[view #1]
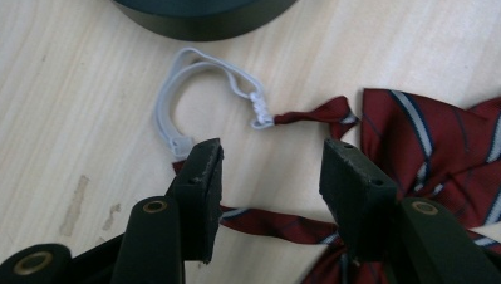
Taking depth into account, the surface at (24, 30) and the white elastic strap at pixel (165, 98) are ten centimetres apart.
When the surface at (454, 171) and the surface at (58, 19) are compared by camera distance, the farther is the surface at (58, 19).
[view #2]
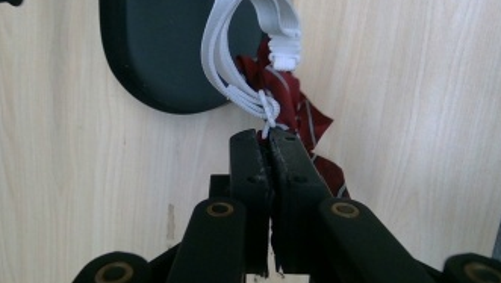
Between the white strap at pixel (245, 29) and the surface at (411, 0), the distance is thirteen centimetres.
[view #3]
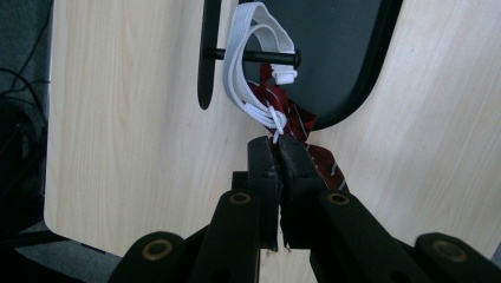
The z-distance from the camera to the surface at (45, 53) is one hundred seven centimetres.
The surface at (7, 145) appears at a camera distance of one hundred four centimetres.
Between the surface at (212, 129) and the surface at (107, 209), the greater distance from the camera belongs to the surface at (107, 209).
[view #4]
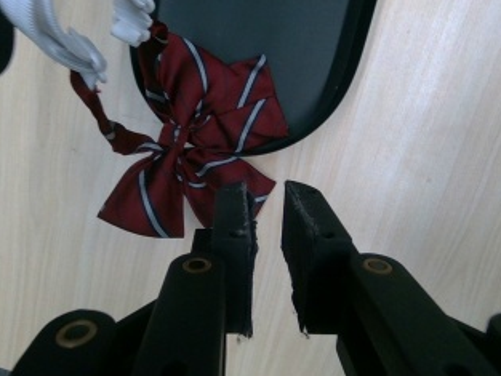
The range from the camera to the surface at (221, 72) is twenty-three centimetres.
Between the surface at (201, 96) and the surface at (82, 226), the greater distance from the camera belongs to the surface at (82, 226).
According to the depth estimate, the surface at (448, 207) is twenty-seven centimetres from the camera.
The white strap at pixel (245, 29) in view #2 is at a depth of twenty-nine centimetres.
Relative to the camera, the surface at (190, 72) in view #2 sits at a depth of thirty centimetres.
